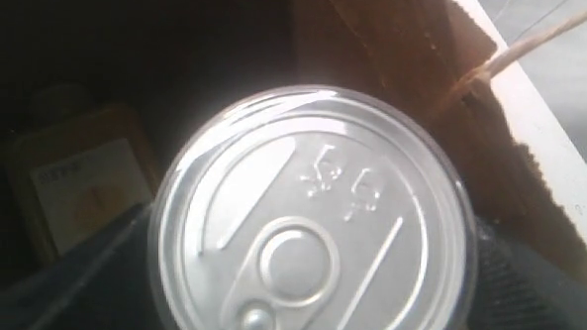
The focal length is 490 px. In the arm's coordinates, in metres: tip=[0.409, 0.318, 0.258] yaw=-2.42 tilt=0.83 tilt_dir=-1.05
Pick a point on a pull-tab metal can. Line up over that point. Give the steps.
Pull-tab metal can: at (312, 237)
Going straight down, the gripper lands at: (313, 245)
Error right in the picture ≈ -0.009 m
Error up in the picture ≈ -0.006 m
Picture right, in the arm's axes = (cos(yaw), sin(yaw)) = (cos(-2.42), sin(-2.42)) = (-0.751, -0.661)
Picture up, in the arm's axes = (-sin(yaw), cos(yaw)) = (0.661, -0.751)
Move = error right * picture right + error up * picture up = -0.009 * (-0.751, -0.661) + (-0.006) * (0.661, -0.751) = (0.003, 0.010) m
Goal = tip + move = (0.409, 0.318) + (0.003, 0.010) = (0.412, 0.328) m
Distance to move = sqrt(0.003^2 + 0.010^2) = 0.010 m
Lined up before moving (within 0.02 m)? 0.010 < 0.02, so yes
